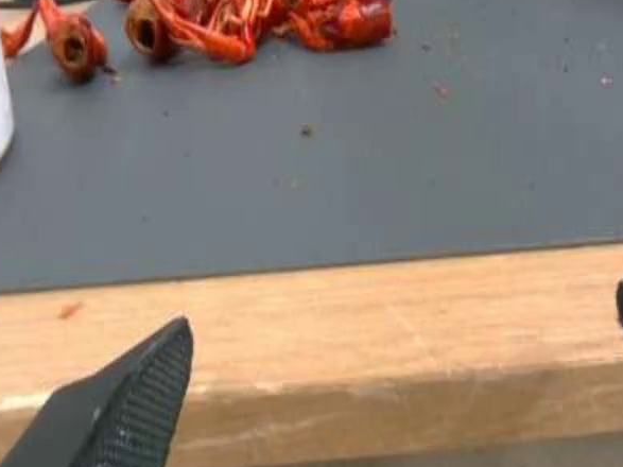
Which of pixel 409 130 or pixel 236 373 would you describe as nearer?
pixel 236 373

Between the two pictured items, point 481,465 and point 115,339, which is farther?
point 481,465

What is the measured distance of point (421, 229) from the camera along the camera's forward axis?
0.178 m

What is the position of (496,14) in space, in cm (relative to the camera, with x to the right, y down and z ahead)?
(14.0, -12.4, 38.2)

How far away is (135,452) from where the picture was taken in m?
0.094

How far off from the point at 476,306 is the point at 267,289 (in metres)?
0.064

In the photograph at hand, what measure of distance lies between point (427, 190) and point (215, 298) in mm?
87

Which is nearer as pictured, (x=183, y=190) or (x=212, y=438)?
(x=212, y=438)

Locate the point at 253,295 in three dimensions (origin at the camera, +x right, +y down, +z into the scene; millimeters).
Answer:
(-18, 15, 161)

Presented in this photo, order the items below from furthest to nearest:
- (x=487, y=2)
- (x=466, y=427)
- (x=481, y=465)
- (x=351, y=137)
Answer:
(x=481, y=465) → (x=487, y=2) → (x=351, y=137) → (x=466, y=427)

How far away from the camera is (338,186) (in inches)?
8.10

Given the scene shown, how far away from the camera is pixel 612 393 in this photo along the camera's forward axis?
0.426ft

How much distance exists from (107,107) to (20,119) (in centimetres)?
4.3

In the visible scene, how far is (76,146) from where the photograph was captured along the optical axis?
0.829 ft

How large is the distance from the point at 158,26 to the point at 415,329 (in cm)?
25.0

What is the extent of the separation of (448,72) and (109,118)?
7.24 inches

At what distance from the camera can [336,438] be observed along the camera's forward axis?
5.33 inches

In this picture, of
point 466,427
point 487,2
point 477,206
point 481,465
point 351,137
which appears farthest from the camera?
point 481,465

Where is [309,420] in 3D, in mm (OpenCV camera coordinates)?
(0, 37, 133)

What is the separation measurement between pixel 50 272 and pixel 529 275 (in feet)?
0.514

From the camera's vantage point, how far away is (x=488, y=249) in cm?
16.5

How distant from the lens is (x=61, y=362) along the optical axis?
14.6cm

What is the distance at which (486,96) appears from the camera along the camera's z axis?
0.263 metres
